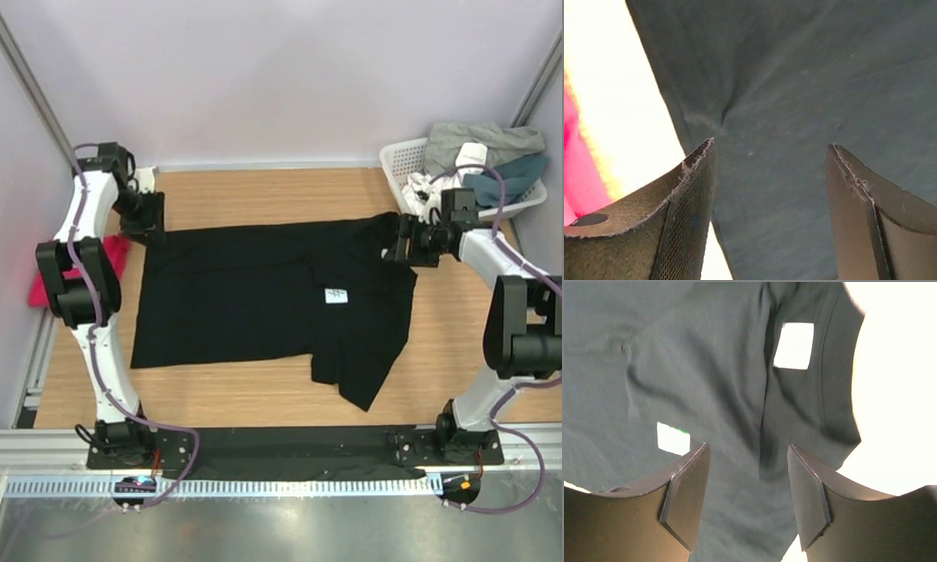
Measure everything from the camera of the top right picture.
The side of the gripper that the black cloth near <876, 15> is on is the right.
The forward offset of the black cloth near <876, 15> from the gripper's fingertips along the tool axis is 10 centimeters.
